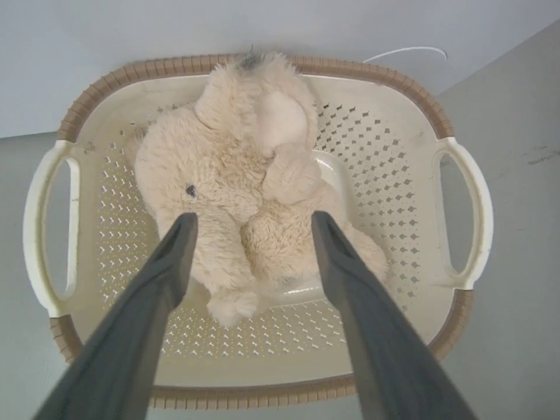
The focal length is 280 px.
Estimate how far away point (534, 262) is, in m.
0.385
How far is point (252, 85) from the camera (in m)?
0.193
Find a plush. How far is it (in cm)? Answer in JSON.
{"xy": [219, 164], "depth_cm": 20.1}
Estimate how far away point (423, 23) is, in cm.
20.4
